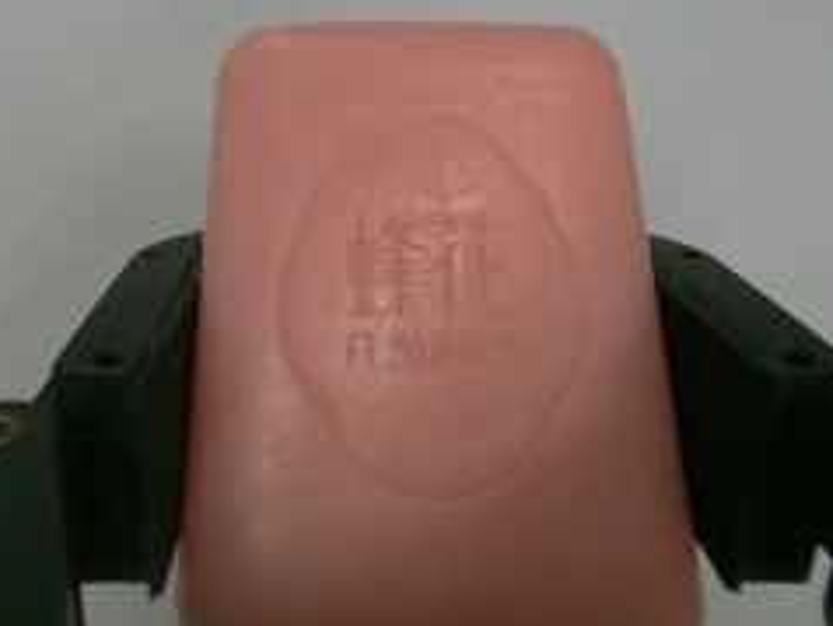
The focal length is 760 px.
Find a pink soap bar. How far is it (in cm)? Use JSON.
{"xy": [439, 351], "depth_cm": 7.7}
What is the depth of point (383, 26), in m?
0.092
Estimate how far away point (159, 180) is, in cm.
15.5
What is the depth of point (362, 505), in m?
0.072
